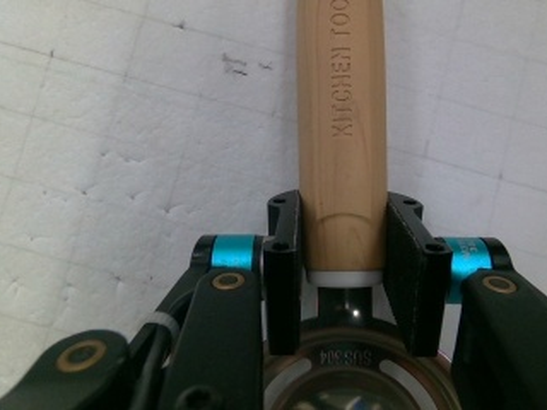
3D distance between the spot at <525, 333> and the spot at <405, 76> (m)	0.08
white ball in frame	NO
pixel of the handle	<342, 128>
